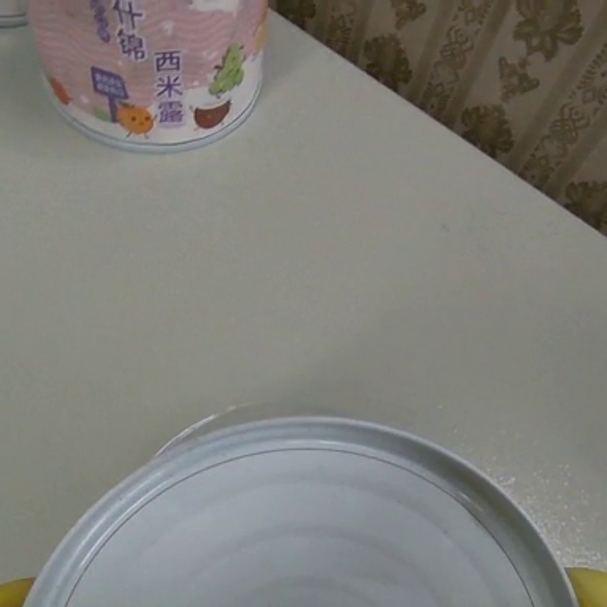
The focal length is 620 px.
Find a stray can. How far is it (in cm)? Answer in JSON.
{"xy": [151, 75], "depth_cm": 17.3}
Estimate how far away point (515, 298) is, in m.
0.195
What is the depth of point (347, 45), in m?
0.724
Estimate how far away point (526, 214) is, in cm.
20.9
